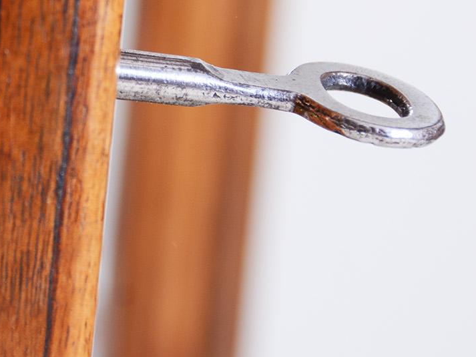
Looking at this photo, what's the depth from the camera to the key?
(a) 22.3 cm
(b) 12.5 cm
a
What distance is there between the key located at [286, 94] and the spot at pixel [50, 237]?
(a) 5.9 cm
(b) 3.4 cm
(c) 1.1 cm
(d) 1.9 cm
b
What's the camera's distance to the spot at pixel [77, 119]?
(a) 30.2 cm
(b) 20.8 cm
b
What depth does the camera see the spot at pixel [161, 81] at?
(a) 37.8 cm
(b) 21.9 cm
b
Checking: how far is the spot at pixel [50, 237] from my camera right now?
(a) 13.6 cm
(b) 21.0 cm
b
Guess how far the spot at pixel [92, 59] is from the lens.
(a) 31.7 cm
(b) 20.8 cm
b
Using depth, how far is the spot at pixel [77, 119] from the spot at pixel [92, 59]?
0.7 cm
